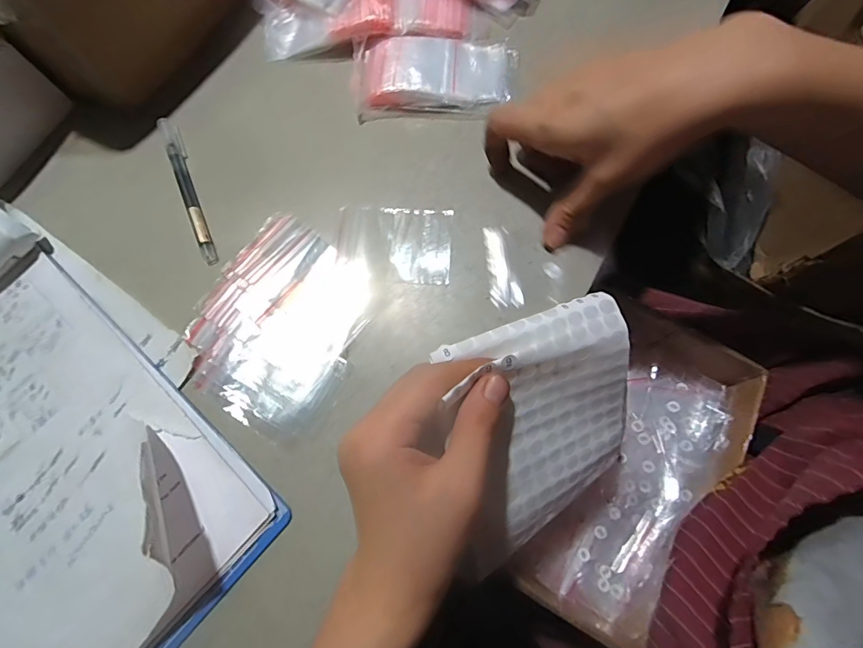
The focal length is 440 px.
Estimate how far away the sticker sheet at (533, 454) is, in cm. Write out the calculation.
Opposite edges: (609, 295), (465, 577)
Real span across the line of sight ~ 20.0 cm
Apparent span = sqrt((609 - 465)**2 + (577 - 295)**2) = 317 px
Depth = focal length * real span / apparent span = 440 * 20.0 / 317 = 27.8 cm
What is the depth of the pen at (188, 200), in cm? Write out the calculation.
Opposite edges: (164, 118), (213, 264)
Real span across the line of sight ~ 12.4 cm
Apparent span = sqrt((213 - 164)**2 + (264 - 118)**2) = 154 px
Depth = focal length * real span / apparent span = 440 * 12.4 / 154 = 35.4 cm
